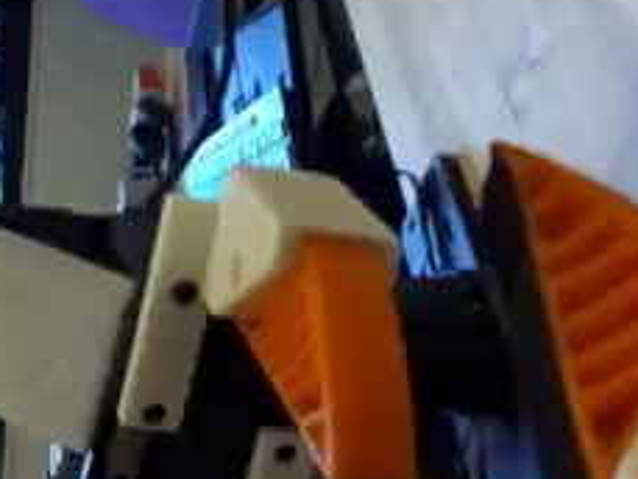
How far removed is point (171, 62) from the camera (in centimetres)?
212.6

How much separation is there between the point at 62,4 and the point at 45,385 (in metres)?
2.72

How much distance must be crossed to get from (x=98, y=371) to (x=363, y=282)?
122 mm

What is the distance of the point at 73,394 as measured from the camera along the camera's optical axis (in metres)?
0.33

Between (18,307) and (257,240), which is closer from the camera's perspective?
(257,240)

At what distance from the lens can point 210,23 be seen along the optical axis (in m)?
1.77

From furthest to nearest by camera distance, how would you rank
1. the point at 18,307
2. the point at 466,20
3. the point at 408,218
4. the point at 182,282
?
1. the point at 408,218
2. the point at 466,20
3. the point at 18,307
4. the point at 182,282

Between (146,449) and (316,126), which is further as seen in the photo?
(316,126)

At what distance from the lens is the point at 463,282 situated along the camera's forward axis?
50.8 centimetres

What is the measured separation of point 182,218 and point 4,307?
0.08m

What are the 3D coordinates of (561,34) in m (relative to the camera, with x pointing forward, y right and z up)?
(0.451, 0.105, 0.090)

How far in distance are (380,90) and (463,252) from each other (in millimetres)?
184

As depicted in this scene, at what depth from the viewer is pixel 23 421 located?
1.083 ft

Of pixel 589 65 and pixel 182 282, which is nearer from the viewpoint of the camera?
pixel 182 282

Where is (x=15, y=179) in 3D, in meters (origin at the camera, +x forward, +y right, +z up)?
(2.710, -0.827, 0.161)

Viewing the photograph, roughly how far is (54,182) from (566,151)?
2397 millimetres

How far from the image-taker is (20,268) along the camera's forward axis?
327 mm

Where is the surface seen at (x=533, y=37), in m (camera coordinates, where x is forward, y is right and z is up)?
(0.476, 0.098, 0.094)

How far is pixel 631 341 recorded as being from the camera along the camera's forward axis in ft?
0.57

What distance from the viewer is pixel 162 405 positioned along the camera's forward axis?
313mm

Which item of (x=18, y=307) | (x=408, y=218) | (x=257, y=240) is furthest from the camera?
(x=408, y=218)

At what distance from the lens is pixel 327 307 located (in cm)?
23.5

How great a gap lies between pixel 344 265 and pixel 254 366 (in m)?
0.09
